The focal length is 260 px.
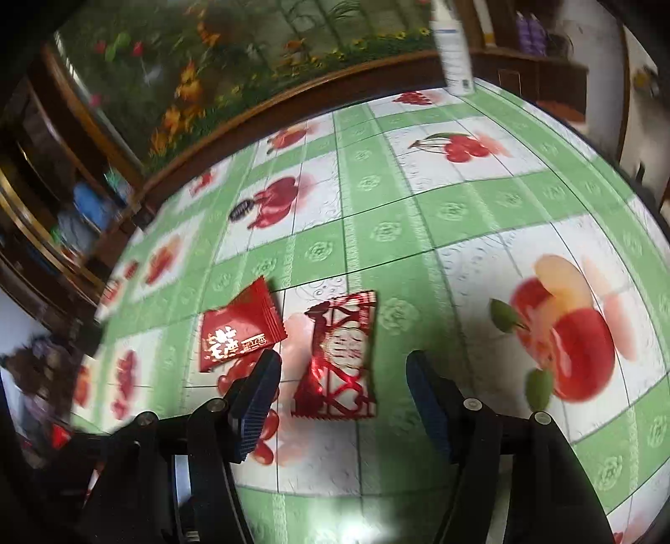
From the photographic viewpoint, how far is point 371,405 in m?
0.123

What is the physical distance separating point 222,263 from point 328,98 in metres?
0.978

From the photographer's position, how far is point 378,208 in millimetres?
200

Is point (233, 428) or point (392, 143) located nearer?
point (233, 428)

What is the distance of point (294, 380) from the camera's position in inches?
5.71

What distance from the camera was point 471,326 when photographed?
0.125 metres

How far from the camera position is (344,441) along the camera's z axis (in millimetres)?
116

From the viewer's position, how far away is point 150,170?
1.007m

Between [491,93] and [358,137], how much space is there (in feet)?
0.780

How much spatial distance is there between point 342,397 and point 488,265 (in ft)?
0.379

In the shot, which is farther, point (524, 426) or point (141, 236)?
point (141, 236)

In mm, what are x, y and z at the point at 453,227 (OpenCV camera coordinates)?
(78, -43, 164)

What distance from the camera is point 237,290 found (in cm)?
20.7

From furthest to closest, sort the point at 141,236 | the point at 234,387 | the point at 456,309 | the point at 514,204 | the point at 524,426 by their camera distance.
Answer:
the point at 141,236
the point at 514,204
the point at 456,309
the point at 234,387
the point at 524,426

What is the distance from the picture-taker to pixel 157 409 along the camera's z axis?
0.169 meters

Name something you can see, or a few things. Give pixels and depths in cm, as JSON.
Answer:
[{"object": "solid red packet", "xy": [239, 327], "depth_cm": 17.0}, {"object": "green fruit-print tablecloth", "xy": [482, 201], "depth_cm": 16.7}, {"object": "red lattice-patterned packet", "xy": [341, 356], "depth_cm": 14.4}]

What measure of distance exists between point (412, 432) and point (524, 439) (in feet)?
0.200

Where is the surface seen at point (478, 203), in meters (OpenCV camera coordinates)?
(0.103, -0.064, 0.167)
